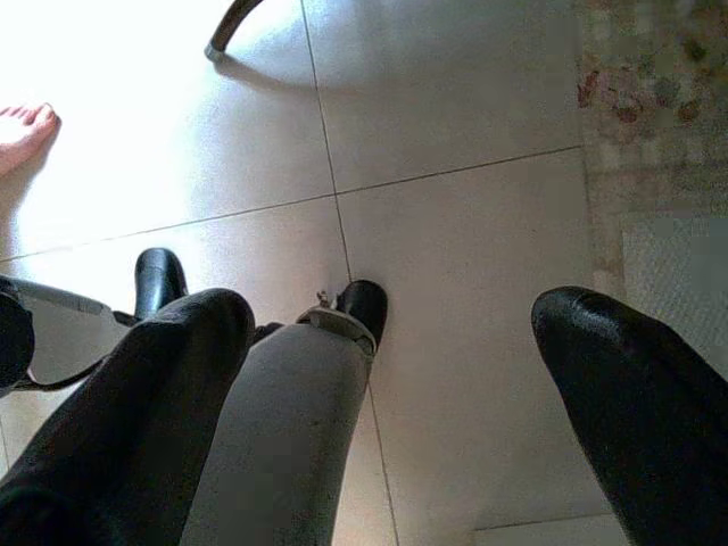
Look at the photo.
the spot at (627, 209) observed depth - 59.8 cm
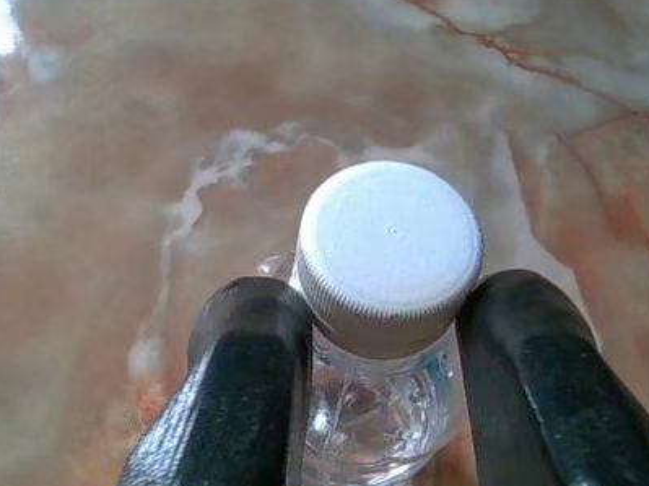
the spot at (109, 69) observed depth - 28.9 cm
